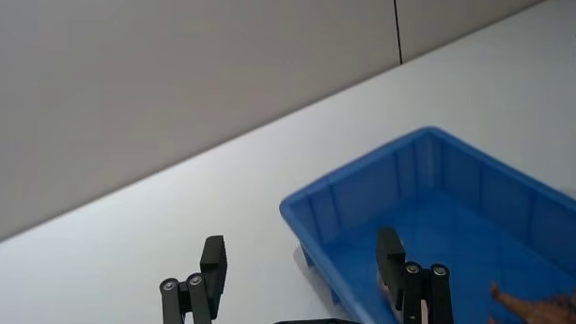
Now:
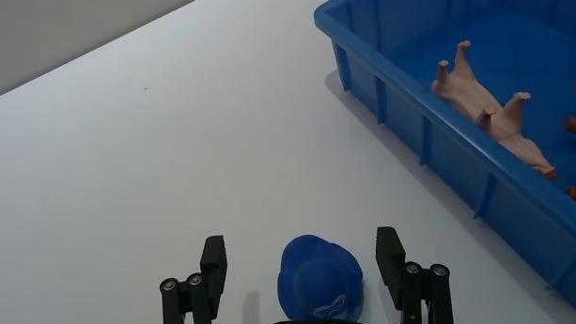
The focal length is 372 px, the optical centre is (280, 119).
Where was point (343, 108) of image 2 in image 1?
[306, 284]
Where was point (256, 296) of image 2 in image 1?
out of view
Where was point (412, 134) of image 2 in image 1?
hidden
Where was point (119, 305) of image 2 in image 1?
out of view
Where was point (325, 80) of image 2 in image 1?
[293, 252]
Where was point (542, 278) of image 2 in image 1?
out of view
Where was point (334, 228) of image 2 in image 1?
out of view
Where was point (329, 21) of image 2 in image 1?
[290, 215]
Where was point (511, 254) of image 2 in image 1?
out of view
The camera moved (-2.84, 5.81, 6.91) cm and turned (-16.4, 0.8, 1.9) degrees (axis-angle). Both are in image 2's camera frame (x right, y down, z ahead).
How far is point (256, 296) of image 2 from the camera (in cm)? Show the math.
Match in image 1: out of view, so can't triangulate
Depth ≈ 21.9 cm
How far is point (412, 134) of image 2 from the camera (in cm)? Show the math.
Match in image 1: hidden, so can't triangulate
Depth ≈ 24.2 cm
